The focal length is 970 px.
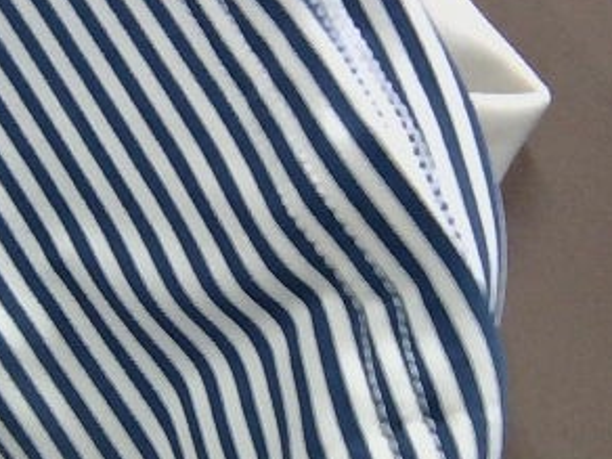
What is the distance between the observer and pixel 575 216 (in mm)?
205

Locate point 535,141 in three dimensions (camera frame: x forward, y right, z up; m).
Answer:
(0.207, 0.046, 0.017)

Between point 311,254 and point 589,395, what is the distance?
0.217ft

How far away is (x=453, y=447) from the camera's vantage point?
0.561ft

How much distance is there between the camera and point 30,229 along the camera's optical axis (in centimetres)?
18.5

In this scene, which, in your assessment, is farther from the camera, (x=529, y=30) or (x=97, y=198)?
(x=529, y=30)

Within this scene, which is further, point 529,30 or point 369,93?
point 529,30

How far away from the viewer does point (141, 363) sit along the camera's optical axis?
0.596ft

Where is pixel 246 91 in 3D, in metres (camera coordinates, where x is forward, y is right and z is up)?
(0.186, -0.011, 0.026)

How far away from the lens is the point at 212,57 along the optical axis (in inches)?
7.42

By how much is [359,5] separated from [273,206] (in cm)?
4.1

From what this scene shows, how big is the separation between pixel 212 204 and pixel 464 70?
0.188 feet

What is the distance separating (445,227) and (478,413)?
0.034m

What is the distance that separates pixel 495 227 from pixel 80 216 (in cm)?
7.8

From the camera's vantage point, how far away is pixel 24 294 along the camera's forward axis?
18.2 centimetres

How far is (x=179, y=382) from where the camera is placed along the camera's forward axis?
18.2 centimetres

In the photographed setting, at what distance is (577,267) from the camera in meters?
0.204

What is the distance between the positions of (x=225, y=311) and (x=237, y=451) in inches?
1.04

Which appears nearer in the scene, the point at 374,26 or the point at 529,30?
the point at 374,26

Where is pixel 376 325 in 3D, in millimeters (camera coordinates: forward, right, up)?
(177, 13, -17)

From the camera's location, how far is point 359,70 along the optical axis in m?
0.185
